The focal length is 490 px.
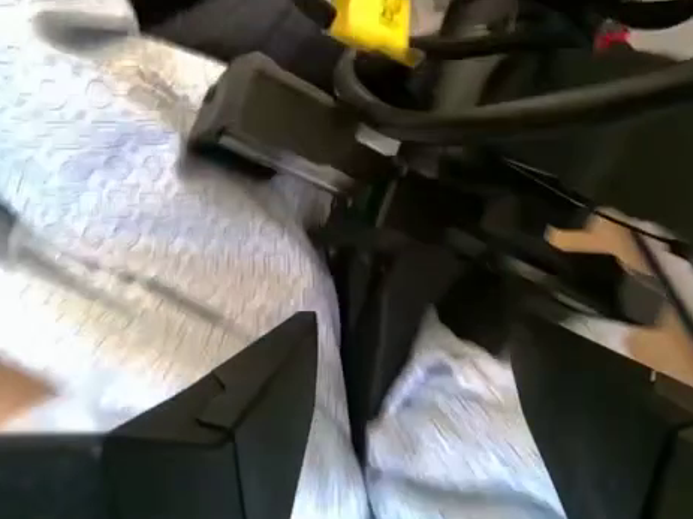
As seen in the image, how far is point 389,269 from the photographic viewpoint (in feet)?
0.48

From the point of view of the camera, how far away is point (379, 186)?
13.7cm

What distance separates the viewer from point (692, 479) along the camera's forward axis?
0.05 m

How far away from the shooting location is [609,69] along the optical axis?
122 millimetres

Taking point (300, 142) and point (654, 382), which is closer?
point (654, 382)

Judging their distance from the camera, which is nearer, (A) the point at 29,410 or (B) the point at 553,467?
(B) the point at 553,467

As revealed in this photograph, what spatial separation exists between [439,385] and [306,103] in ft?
0.33

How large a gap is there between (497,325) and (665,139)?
76 mm

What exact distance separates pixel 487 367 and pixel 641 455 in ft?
0.33

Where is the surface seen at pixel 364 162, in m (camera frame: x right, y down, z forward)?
(0.005, -0.026, 0.131)

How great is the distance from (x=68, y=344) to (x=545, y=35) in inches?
6.49

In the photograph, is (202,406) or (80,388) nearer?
(202,406)

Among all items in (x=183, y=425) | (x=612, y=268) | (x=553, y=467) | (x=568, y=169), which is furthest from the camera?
(x=612, y=268)

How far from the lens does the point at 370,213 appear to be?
14.0 cm

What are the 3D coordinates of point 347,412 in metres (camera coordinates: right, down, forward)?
(0.001, 0.050, 0.159)

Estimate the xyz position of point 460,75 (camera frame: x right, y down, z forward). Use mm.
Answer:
(36, -57, 150)

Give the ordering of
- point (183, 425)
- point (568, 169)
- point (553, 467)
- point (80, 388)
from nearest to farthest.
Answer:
point (183, 425), point (553, 467), point (568, 169), point (80, 388)

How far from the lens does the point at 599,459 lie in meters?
0.07

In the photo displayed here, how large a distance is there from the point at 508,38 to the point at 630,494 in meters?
0.13

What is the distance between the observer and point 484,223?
150 mm

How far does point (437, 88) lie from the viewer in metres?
0.15

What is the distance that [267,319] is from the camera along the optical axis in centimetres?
15.4
